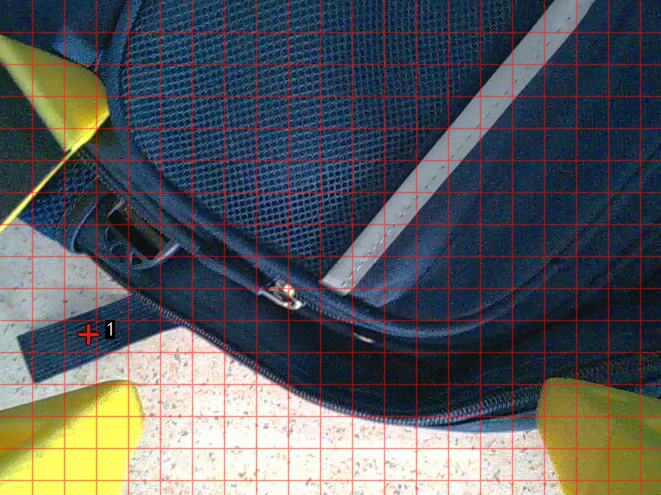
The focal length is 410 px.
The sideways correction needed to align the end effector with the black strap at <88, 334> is 5.3 inches left.
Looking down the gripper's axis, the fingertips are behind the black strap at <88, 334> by 4.3 inches.
